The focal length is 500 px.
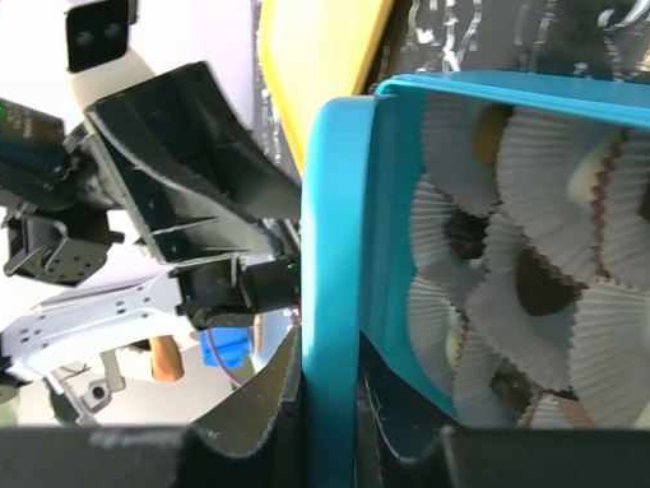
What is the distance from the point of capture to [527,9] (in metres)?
0.229

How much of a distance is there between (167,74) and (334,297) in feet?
0.807

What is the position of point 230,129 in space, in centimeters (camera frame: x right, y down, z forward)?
(-5.7, -6.9, 30.5)

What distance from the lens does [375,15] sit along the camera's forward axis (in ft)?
1.090

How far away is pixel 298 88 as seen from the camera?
0.526m

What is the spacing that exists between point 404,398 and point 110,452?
64mm

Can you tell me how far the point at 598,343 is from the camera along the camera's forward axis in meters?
0.185

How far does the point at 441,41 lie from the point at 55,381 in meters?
0.827

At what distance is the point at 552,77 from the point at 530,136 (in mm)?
26

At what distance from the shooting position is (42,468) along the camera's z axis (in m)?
0.032

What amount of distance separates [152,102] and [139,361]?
1.711 m

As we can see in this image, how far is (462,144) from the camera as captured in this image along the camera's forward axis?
255 millimetres

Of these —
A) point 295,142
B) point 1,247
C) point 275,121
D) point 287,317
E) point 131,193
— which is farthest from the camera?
point 287,317

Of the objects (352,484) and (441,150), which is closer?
(352,484)

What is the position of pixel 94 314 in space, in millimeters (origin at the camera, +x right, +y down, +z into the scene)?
(-252, 77, 545)

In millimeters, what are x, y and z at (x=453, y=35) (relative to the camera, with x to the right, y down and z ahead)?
(71, -116, 281)

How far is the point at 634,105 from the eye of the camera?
136mm

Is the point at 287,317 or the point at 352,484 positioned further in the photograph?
the point at 287,317

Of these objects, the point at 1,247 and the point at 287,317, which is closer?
the point at 1,247

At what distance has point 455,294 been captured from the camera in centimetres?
26.5

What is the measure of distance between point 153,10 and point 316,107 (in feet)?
1.084

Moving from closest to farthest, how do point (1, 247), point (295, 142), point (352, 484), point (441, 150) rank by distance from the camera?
point (352, 484)
point (441, 150)
point (1, 247)
point (295, 142)

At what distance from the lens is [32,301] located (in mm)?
429
